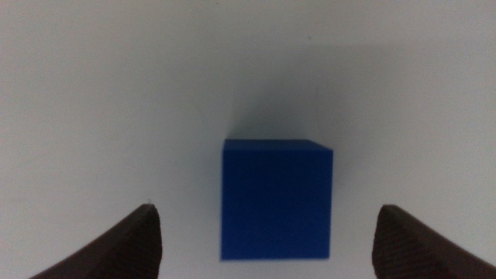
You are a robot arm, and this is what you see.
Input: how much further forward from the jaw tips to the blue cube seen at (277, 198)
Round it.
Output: I'd say 3 centimetres.
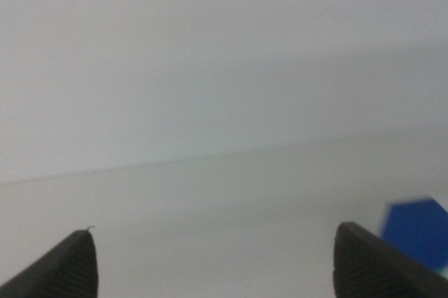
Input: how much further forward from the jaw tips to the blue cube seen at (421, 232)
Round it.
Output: I'd say 21 centimetres.
